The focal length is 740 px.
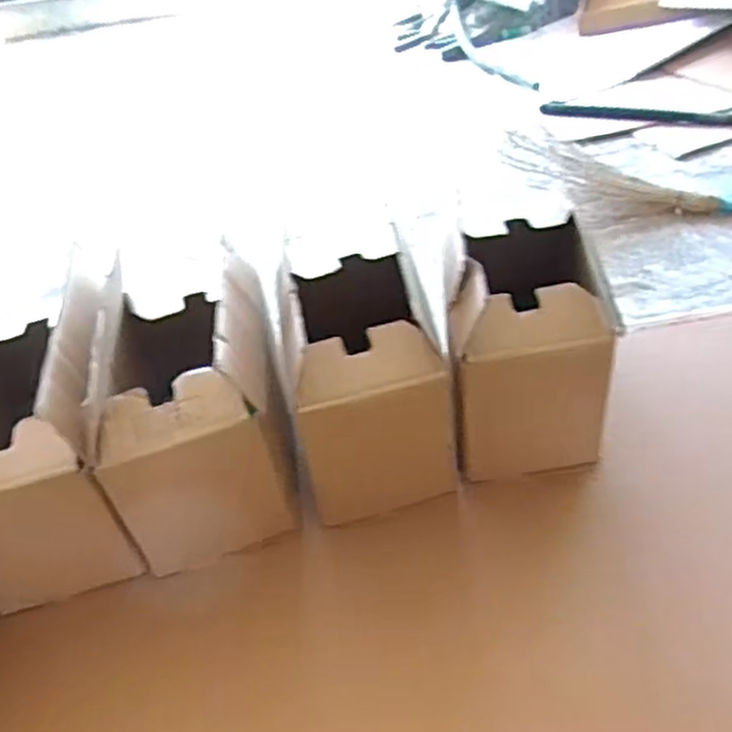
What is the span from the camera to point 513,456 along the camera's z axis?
27.09 inches

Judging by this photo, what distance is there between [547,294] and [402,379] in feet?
0.473

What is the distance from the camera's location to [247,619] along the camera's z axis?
685 mm

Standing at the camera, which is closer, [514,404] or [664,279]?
[514,404]

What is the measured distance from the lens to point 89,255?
651 millimetres

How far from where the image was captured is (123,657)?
660 millimetres

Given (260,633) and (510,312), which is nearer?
(510,312)

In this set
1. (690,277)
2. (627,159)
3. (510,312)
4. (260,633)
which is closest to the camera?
(510,312)

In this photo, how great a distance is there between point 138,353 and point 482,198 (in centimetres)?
160.0

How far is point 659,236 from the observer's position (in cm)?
225.2

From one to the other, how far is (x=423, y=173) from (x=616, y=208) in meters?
0.632

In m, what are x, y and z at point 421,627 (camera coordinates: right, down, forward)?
(0.052, 0.244, 0.689)

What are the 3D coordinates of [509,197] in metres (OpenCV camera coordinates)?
(0.424, -0.500, 2.189)

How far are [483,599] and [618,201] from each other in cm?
196.7

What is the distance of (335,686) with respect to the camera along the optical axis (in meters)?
0.674

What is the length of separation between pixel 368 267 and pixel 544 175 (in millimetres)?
1892

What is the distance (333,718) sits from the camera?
669 mm

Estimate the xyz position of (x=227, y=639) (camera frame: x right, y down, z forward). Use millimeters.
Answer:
(-127, 252, 681)

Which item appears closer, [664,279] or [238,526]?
[238,526]

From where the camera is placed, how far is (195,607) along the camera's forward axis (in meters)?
0.683

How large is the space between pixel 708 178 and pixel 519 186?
27.81 inches

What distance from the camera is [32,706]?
2.031 ft

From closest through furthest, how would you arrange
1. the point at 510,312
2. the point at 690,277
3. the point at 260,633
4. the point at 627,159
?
the point at 510,312 → the point at 260,633 → the point at 690,277 → the point at 627,159
